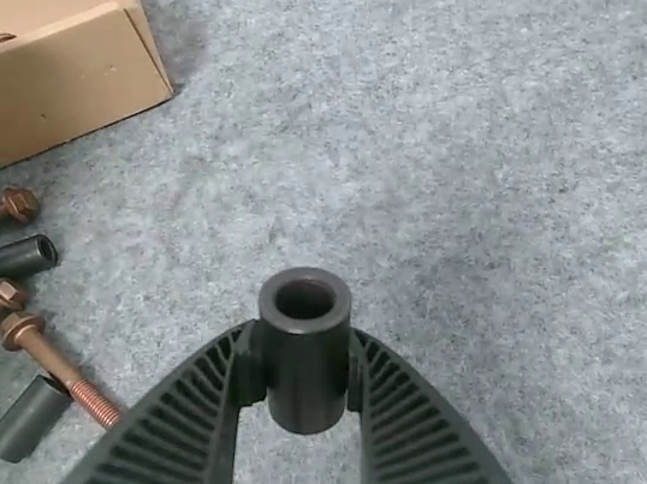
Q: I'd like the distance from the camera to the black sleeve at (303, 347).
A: 11.1 cm
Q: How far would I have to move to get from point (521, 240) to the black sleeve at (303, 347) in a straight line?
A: 18.3 cm
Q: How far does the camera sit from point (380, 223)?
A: 27.6 cm
